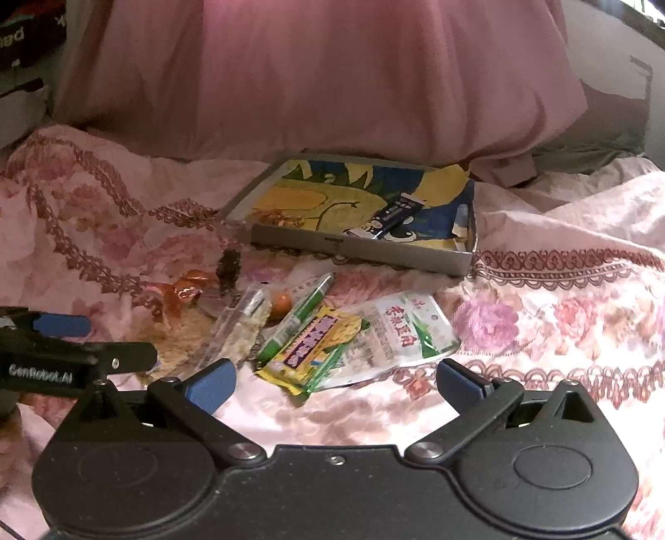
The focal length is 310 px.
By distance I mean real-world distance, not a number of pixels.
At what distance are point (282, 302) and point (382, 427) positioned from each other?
17.1 cm

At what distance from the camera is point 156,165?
22.47 inches

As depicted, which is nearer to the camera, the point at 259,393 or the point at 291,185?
the point at 259,393

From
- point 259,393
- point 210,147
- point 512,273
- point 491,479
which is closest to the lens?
point 491,479

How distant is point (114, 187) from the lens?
1.591ft

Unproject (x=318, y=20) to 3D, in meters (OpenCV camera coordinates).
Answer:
(-0.040, -0.591, 0.501)

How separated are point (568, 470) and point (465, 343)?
258 millimetres

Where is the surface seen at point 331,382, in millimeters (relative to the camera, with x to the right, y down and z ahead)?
(-4, 88, 273)

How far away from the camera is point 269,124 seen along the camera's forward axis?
68.4 cm

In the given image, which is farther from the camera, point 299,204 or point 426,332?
point 299,204

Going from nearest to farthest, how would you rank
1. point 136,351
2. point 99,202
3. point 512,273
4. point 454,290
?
1. point 136,351
2. point 454,290
3. point 512,273
4. point 99,202

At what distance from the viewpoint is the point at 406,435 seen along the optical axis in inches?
9.05

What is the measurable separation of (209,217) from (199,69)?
1.533ft

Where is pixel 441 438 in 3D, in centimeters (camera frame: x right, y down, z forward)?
(2.3, 3.4, 6.0)

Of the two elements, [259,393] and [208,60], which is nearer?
[259,393]

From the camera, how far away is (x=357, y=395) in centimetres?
24.9

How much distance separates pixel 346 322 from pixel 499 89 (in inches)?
19.91

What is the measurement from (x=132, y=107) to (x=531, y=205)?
3.563 feet

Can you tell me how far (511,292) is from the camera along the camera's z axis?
1.110 ft

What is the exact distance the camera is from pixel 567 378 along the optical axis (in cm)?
23.5

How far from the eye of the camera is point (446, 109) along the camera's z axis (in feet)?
1.614

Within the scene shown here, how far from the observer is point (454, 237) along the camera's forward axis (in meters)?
0.408

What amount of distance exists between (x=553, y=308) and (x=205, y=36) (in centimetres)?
87.0
